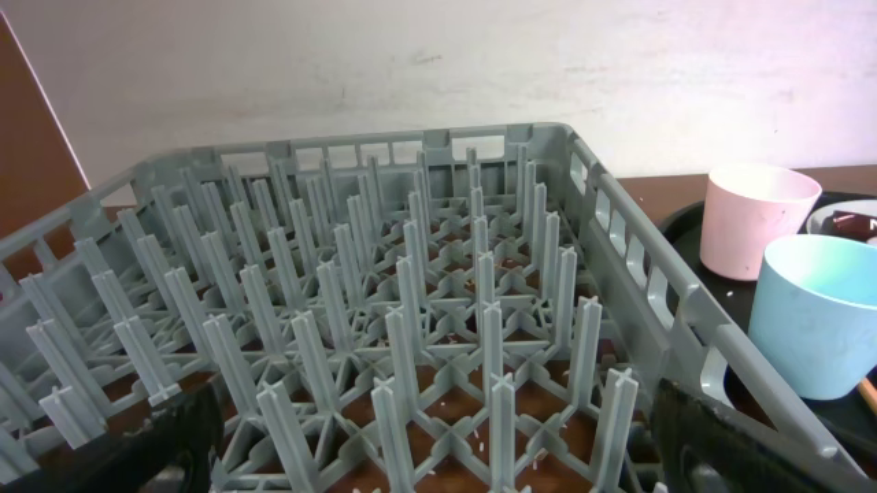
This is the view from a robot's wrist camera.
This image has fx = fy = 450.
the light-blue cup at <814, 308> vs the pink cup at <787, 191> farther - The pink cup.
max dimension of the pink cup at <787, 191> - 0.10 m.
